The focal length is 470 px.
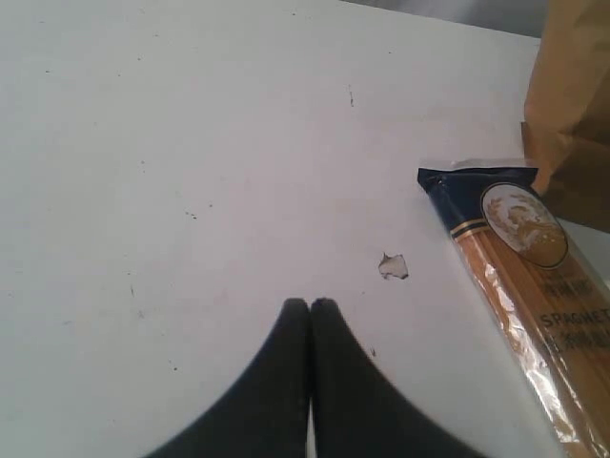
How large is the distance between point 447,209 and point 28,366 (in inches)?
10.89

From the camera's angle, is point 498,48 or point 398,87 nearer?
point 398,87

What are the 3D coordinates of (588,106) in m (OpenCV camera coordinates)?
(0.207, -0.073, 0.344)

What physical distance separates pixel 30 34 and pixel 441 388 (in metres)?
0.47

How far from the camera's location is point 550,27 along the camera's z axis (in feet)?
1.28

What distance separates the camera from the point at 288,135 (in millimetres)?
407

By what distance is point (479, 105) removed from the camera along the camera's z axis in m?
0.51

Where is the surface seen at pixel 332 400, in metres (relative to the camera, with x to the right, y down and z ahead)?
(0.004, 0.030, 0.074)

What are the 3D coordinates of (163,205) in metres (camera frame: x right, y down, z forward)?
(-0.096, -0.001, 0.322)

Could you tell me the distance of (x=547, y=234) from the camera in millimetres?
321

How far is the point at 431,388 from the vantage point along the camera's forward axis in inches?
10.15

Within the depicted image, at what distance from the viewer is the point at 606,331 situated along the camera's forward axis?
27.5cm

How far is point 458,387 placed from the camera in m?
0.26

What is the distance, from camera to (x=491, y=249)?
31.2 cm

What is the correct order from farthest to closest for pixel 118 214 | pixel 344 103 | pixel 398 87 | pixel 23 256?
pixel 398 87 > pixel 344 103 > pixel 118 214 > pixel 23 256

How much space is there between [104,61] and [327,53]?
235mm

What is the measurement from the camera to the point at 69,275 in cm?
27.1

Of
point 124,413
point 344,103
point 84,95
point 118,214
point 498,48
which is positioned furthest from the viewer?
point 498,48

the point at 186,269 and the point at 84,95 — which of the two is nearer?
the point at 186,269

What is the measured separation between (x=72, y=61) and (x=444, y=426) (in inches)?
16.60

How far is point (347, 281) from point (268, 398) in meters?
0.23

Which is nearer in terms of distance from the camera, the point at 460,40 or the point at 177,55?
the point at 177,55

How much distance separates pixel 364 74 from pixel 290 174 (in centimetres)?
20.1
